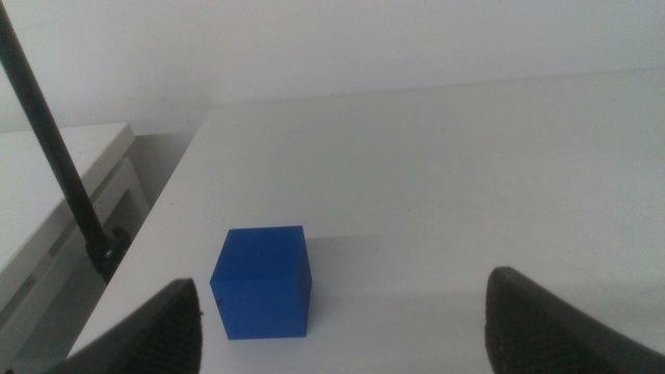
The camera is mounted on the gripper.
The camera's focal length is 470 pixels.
The z-distance from the camera to pixel (x=425, y=37) is 56 cm.
Pixel (x=618, y=29) lies at roughly 56 cm from the camera.
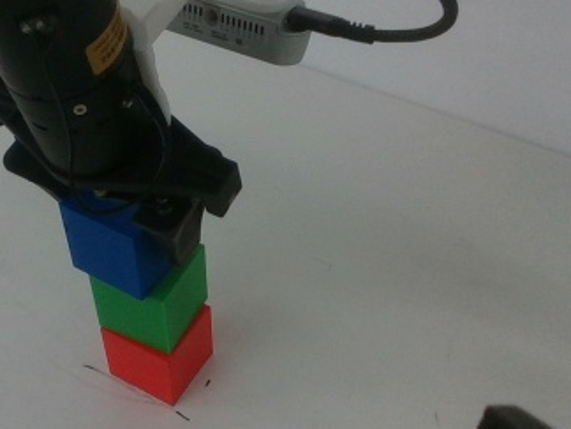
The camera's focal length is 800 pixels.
The z-distance from the camera to pixel (x=520, y=240) is 62 cm.
Pixel (x=469, y=336) lies at roughly 56 cm from the camera.
